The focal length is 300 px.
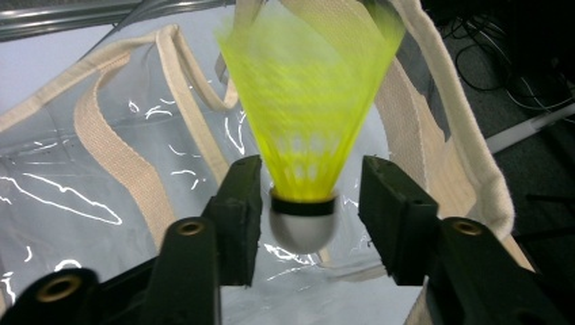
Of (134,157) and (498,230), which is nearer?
(498,230)

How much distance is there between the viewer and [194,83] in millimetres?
189

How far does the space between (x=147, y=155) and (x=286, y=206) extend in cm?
23.0

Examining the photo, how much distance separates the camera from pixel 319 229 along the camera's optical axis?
0.287 feet

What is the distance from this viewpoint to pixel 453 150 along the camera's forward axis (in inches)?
4.41

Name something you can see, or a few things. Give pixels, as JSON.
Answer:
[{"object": "yellow shuttlecock", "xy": [308, 114]}]

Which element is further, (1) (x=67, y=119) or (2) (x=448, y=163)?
(1) (x=67, y=119)

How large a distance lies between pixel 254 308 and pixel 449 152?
20.9 centimetres

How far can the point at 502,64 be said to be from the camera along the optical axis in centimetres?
140.1

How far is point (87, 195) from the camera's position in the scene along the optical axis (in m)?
0.251

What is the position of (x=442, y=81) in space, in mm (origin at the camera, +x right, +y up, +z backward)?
(63, 32, -119)

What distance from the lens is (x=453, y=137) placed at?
11.2 cm

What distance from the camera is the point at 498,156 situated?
4.008 ft

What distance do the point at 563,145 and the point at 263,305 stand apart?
5.495ft

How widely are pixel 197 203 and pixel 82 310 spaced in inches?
8.84

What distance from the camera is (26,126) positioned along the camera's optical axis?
21.6 cm

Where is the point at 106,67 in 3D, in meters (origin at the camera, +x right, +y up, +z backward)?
(-0.111, 0.058, -0.180)

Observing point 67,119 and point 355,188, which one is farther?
point 355,188
